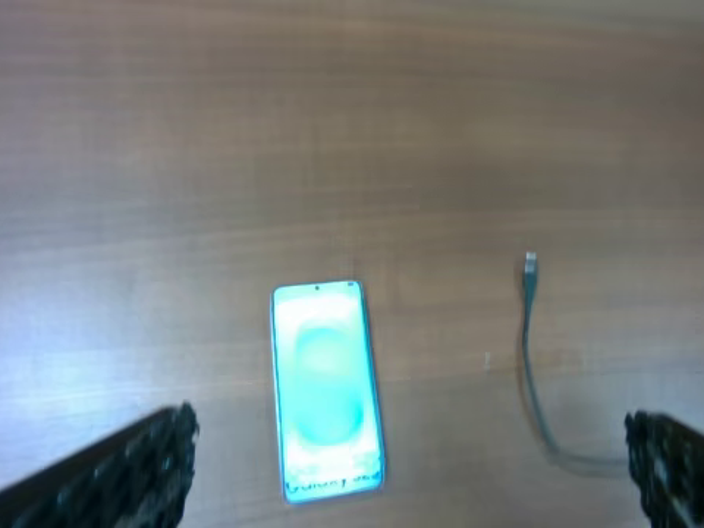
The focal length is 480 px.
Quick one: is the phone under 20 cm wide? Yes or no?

Yes.

